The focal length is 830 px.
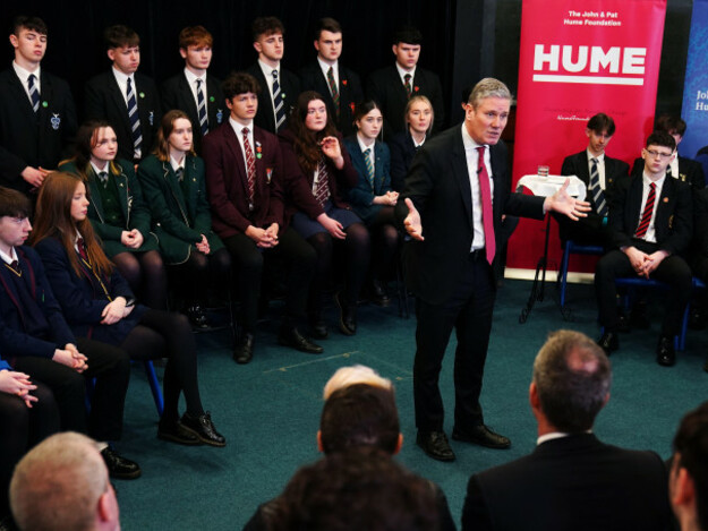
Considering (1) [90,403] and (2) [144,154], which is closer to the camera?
(1) [90,403]

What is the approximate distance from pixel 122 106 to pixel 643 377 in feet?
12.0

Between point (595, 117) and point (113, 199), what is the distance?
11.8 ft

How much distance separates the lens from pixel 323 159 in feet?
18.8

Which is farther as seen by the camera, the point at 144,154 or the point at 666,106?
the point at 666,106

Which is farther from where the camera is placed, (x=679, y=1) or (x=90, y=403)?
(x=679, y=1)

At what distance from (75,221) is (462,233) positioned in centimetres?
182

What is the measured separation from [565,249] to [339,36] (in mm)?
2311

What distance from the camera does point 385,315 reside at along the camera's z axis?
19.7 feet

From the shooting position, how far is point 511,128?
22.8ft

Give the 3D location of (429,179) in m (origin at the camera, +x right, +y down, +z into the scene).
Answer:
(0.33, -0.38, 3.66)

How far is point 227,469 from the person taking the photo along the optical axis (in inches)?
147

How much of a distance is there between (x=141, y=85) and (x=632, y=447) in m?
3.71

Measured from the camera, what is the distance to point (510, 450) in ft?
13.1

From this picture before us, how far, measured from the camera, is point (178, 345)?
12.7 feet

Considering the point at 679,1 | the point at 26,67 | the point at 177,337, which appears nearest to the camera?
the point at 177,337

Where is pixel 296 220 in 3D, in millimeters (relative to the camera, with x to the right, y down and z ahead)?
(-389, -305, 5611)

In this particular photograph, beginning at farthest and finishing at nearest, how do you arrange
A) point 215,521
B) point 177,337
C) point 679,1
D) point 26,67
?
1. point 679,1
2. point 26,67
3. point 177,337
4. point 215,521

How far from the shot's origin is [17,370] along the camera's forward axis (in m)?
3.41

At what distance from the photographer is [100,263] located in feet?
13.1

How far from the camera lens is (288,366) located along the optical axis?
4978mm

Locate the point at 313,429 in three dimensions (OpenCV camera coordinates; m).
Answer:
(-0.20, 0.82, 4.14)

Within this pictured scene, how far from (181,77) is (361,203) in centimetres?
151
